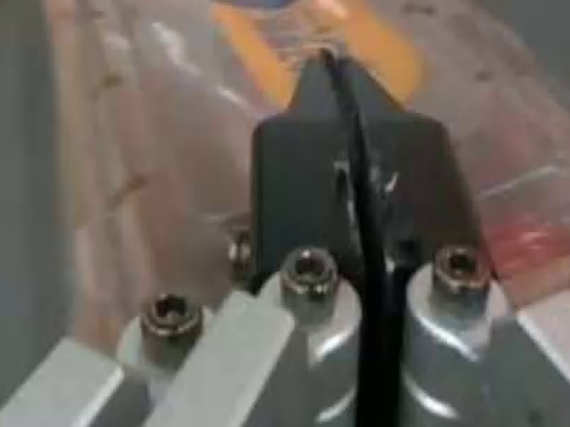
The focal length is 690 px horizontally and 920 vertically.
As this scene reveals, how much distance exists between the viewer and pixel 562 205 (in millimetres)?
187

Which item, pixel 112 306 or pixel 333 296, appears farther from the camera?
pixel 112 306

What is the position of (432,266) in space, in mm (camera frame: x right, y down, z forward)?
(21, 5, 100)

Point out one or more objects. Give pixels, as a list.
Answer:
- tray (236, 2)

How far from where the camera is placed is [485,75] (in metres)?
0.238

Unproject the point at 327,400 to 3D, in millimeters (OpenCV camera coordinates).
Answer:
(6, 19, 97)

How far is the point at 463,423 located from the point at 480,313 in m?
0.012

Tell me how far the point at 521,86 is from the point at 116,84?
137 millimetres

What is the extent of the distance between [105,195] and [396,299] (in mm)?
113

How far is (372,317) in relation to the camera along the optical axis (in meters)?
0.107

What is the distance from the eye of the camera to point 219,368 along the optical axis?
0.270ft

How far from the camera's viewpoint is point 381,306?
10.5 cm

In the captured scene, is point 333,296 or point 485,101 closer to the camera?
point 333,296

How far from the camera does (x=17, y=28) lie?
259 mm

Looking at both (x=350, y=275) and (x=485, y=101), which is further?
(x=485, y=101)

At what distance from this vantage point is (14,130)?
0.698ft

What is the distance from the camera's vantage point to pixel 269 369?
8.2cm

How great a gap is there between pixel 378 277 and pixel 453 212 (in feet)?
0.051
